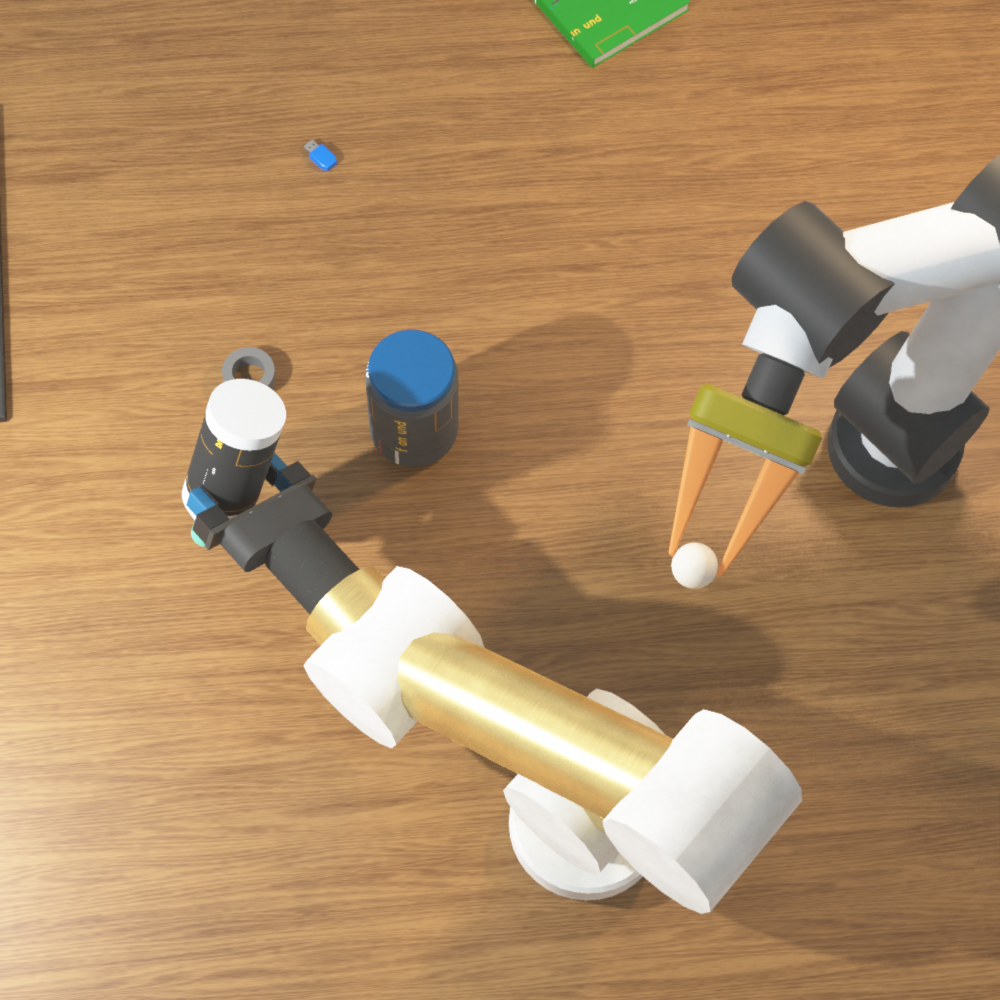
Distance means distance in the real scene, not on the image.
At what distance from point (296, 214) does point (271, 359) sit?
0.178 metres

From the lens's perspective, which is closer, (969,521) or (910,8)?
(969,521)

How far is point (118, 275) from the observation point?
6.953 ft

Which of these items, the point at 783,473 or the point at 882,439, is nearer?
the point at 783,473

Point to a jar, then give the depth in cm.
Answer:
[412, 397], 192.3 cm

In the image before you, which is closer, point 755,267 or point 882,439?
point 755,267

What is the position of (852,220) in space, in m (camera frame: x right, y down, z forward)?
(0.362, -0.287, 2.162)

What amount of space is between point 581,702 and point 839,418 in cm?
50.2

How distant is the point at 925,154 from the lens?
7.203 ft

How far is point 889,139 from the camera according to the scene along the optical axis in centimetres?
220.2

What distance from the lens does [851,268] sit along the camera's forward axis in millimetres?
1748

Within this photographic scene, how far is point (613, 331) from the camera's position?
6.905 feet

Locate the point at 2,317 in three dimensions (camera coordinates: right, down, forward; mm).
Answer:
(-492, -181, 2086)

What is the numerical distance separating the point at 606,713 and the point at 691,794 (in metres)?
0.122

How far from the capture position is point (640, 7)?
2.244 m

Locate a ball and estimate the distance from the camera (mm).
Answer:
(694, 565), 1796 mm

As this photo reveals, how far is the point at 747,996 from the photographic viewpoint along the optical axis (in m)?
1.844

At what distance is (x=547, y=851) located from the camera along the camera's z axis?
185.6cm

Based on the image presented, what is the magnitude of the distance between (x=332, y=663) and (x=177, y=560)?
305 mm
